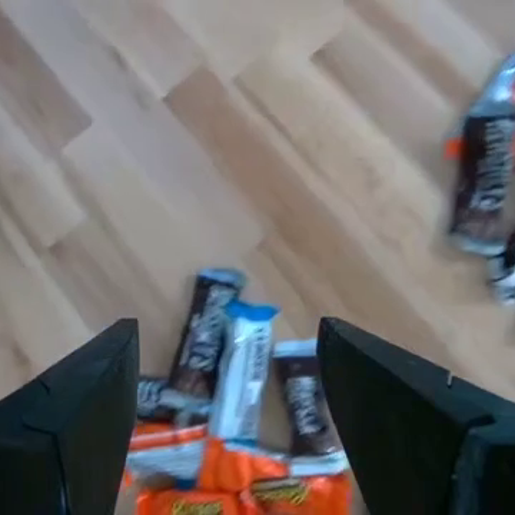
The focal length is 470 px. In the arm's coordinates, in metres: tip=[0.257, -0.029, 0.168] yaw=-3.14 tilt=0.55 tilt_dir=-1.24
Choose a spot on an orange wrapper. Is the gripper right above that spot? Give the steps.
Orange wrapper: at (299, 488)
Spot straight below the gripper: (265, 336)
Error right in the image ≈ 0.018 m
Error up in the image ≈ -0.083 m
Image right, in the arm's axes = (cos(yaw), sin(yaw)) = (cos(-3.14), sin(-3.14)) = (-1.000, -0.002)
Image up, in the arm's axes = (-sin(yaw), cos(yaw)) = (0.002, -1.000)
Move = error right * image right + error up * image up = 0.018 * (-1.000, -0.002) + (-0.083) * (0.002, -1.000) = (-0.018, 0.083) m
New position = tip + move = (0.257, -0.029) + (-0.018, 0.083) = (0.239, 0.054) m
Length of the move = sqrt((-0.018)^2 + 0.083^2) = 0.085 m
Lined up (within 0.02 m)? 0.085 >= 0.02, so no
